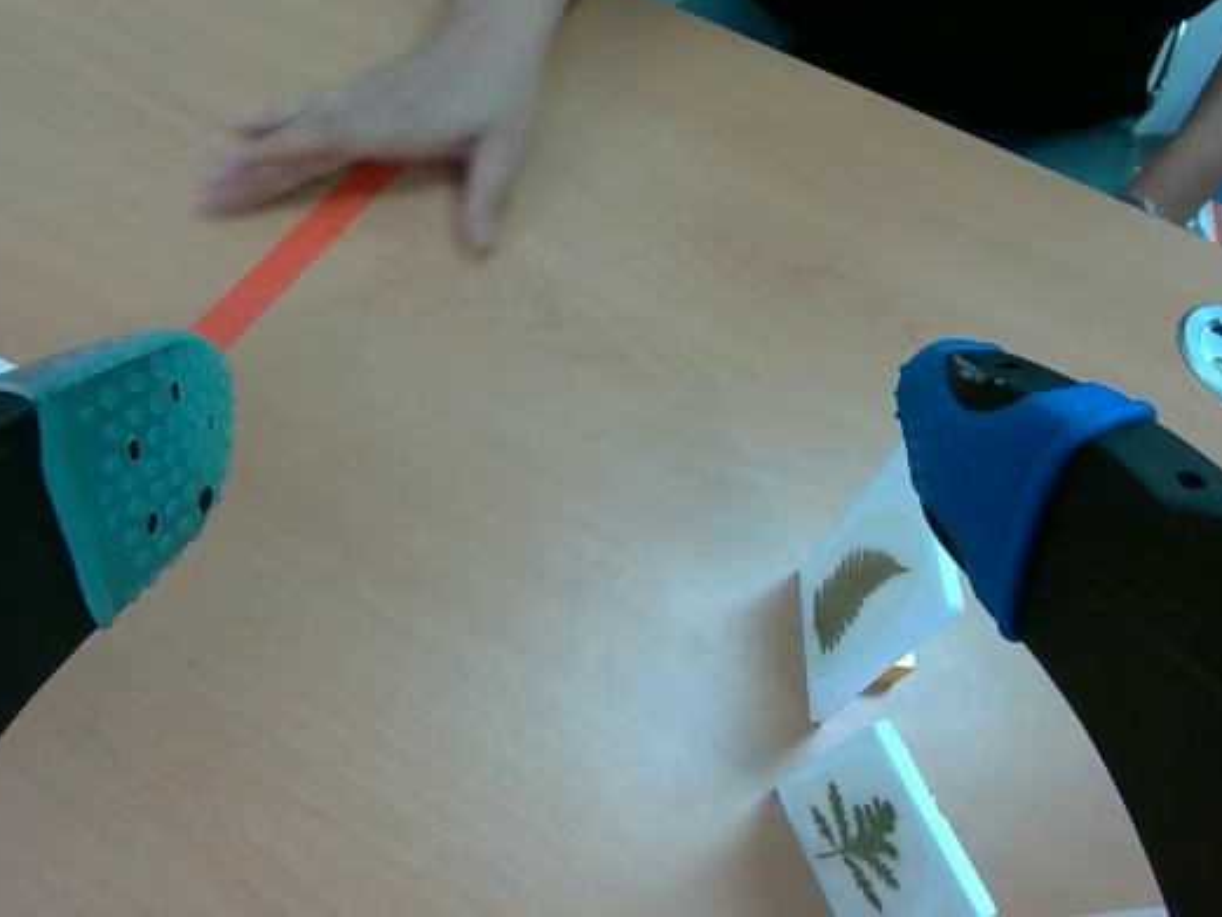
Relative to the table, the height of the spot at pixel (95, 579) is 248 mm.
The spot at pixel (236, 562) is 0 mm above the table.
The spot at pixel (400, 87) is 38 mm above the table.
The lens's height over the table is 351 mm.
